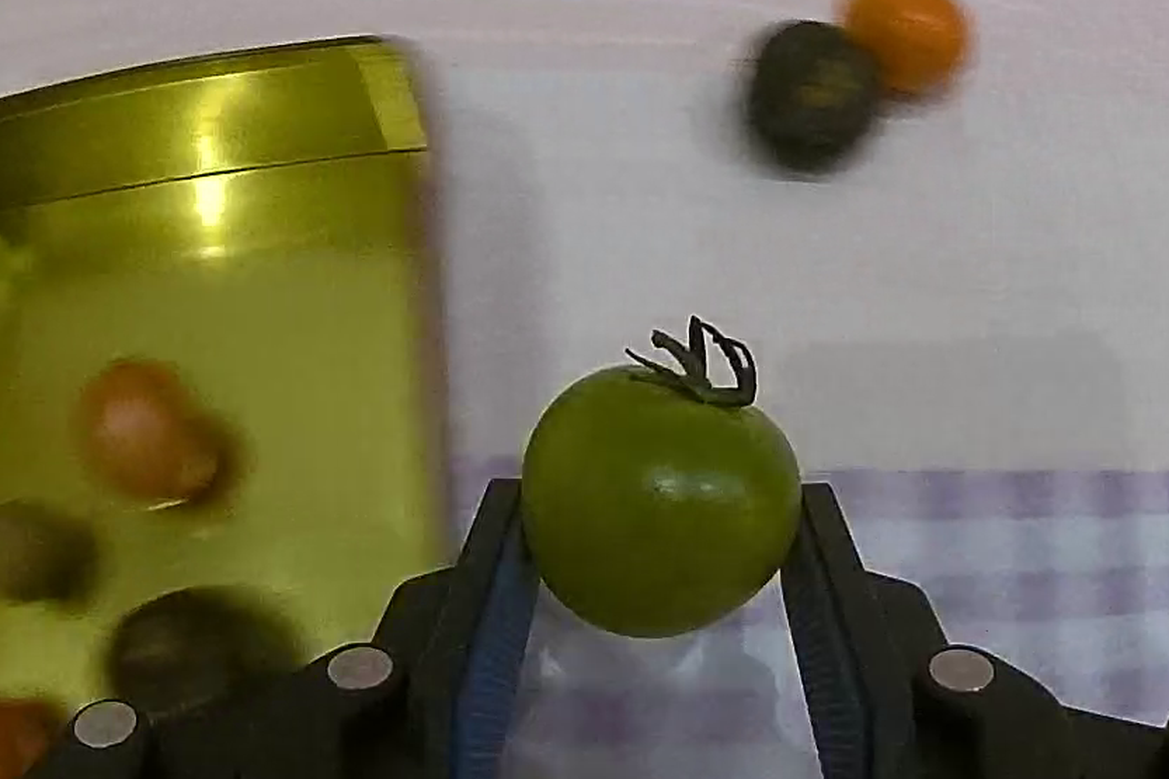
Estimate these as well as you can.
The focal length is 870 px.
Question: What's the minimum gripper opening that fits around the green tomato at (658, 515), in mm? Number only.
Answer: 36

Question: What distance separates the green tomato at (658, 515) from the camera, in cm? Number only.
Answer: 10.3

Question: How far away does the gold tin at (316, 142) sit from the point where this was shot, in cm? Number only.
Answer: 21.5

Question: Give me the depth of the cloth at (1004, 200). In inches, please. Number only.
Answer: 9.3

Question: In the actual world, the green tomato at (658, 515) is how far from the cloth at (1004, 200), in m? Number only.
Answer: 0.176

